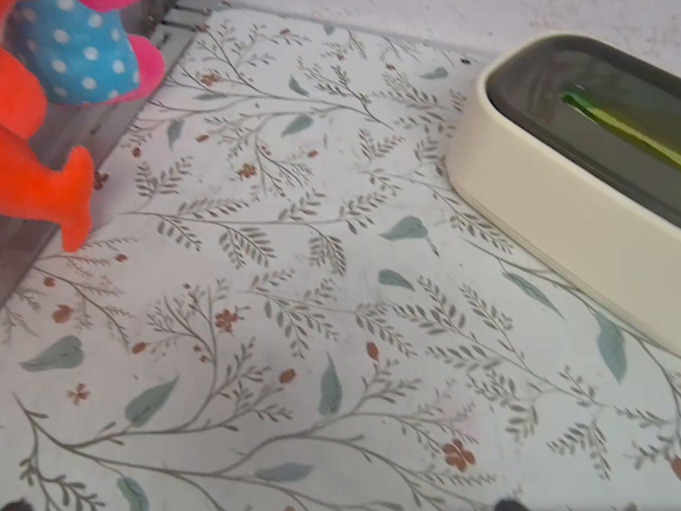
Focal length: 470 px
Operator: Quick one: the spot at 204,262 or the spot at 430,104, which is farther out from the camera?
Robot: the spot at 430,104
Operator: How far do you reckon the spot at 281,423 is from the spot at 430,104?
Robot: 10.1 inches
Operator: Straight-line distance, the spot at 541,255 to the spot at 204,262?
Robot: 7.8 inches
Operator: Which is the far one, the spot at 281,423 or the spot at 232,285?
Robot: the spot at 232,285
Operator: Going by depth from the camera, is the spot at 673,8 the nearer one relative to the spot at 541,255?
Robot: nope
